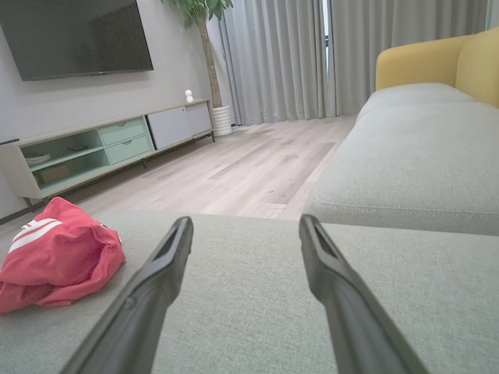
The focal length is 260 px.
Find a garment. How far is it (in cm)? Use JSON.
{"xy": [54, 256], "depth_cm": 29.0}
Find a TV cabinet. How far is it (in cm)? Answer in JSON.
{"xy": [102, 144], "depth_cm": 194.7}
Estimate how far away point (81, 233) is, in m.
0.297
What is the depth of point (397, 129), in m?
0.812
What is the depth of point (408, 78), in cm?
214.9
